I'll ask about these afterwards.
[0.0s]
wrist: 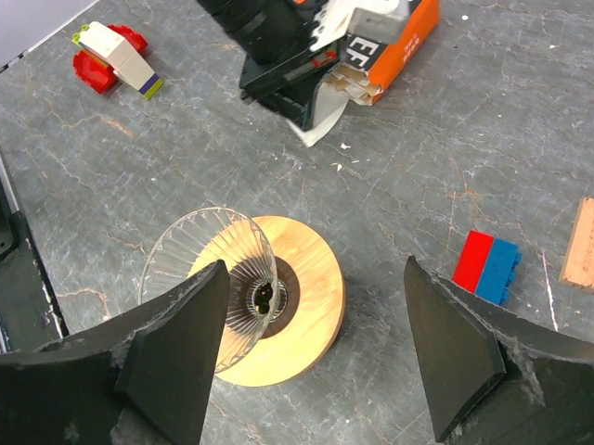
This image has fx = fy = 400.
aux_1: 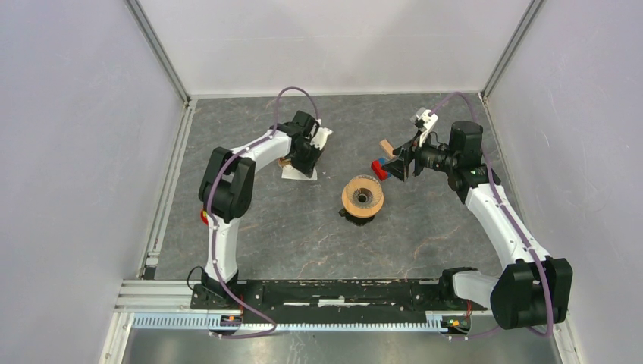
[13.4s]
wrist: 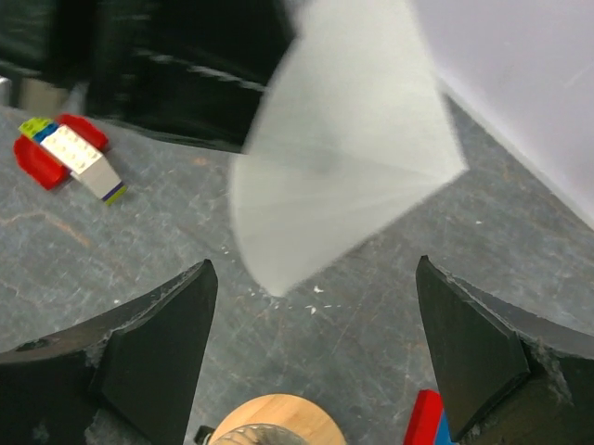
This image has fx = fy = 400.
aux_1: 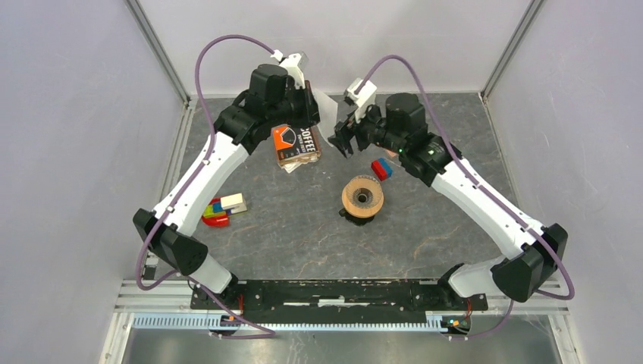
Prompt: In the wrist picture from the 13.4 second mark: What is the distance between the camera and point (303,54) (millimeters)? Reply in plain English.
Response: Measured from the camera, point (303,54) is 128 millimeters away.

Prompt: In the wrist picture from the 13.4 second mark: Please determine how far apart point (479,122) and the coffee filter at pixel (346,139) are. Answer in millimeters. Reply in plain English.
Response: The segment joining point (479,122) and the coffee filter at pixel (346,139) has a length of 515 millimeters.

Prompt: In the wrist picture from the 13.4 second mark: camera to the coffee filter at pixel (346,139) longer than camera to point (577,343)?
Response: yes

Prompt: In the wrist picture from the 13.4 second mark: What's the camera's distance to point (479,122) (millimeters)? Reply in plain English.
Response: The estimated depth of point (479,122) from the camera is 584 millimeters.

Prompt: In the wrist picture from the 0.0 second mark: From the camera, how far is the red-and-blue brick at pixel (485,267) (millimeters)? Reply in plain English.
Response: Measured from the camera, the red-and-blue brick at pixel (485,267) is 304 millimeters away.

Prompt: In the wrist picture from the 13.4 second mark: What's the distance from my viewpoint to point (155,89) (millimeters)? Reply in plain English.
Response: The distance from the camera to point (155,89) is 117 millimeters.

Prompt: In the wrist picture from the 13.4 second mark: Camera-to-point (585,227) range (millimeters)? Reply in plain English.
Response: The depth of point (585,227) is 519 millimeters.

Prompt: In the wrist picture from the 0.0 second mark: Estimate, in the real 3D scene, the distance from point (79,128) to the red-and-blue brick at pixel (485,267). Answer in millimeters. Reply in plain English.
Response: As the crow flies, point (79,128) to the red-and-blue brick at pixel (485,267) is 526 millimeters.

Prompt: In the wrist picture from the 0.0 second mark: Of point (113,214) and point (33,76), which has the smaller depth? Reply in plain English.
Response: The nearer to the camera, of point (113,214) and point (33,76), is point (113,214).

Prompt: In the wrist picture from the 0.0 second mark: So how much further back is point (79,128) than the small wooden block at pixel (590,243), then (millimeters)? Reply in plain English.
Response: Subtracting the depth of the small wooden block at pixel (590,243) from that of point (79,128) gives 247 millimeters.

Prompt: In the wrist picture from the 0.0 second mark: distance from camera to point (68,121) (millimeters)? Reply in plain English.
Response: Point (68,121) appears at a camera distance of 562 millimeters.

